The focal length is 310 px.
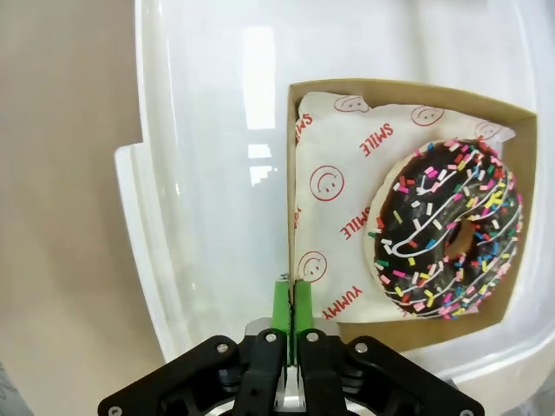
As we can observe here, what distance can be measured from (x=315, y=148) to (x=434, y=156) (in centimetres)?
5.9

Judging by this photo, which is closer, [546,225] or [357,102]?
[357,102]

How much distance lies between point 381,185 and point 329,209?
0.099ft

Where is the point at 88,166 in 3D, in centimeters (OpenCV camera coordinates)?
(-11.6, -3.0, 16.7)

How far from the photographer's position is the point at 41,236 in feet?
0.583

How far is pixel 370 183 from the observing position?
0.156 metres

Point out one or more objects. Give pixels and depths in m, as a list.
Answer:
- brown cardboard box [408,87]: 0.127 m

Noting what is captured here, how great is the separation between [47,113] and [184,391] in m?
0.186

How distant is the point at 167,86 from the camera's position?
146 mm

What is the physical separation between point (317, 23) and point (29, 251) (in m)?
0.244

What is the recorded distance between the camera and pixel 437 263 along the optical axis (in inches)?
5.36

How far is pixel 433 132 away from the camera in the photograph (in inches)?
5.77

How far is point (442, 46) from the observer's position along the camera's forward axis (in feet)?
0.464

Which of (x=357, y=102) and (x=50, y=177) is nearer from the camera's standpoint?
(x=357, y=102)

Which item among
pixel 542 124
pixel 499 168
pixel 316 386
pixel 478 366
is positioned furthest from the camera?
pixel 478 366

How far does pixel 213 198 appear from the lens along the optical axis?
0.162 m

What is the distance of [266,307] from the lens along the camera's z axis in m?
0.178

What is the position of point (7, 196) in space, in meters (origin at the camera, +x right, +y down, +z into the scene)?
(-0.201, -0.014, 0.170)
